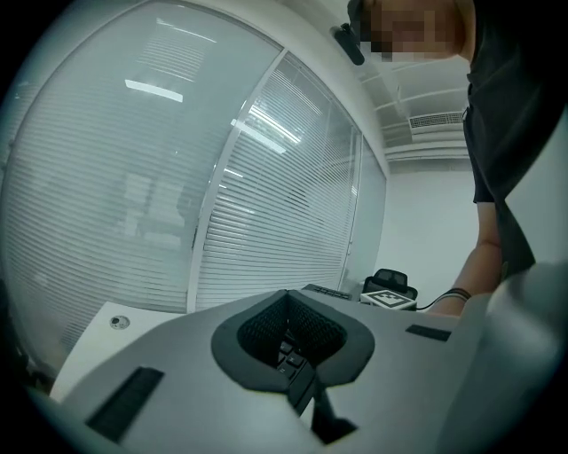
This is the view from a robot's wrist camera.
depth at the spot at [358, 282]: 131.3 cm
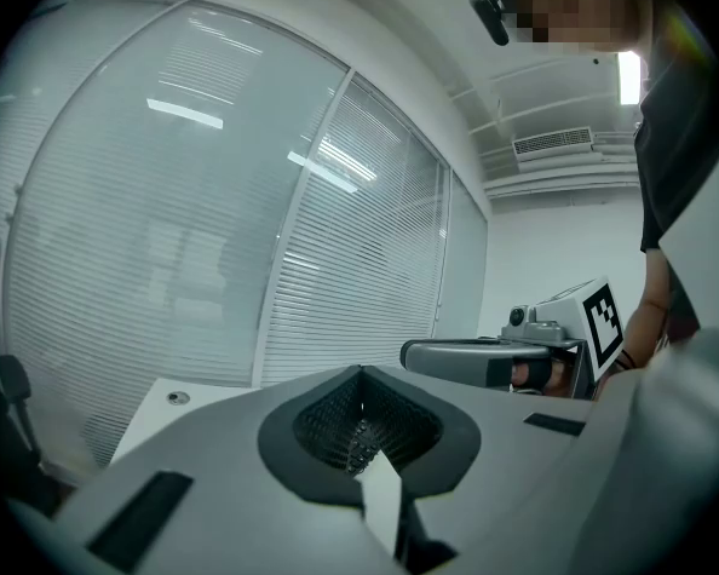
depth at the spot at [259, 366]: 53.9 cm
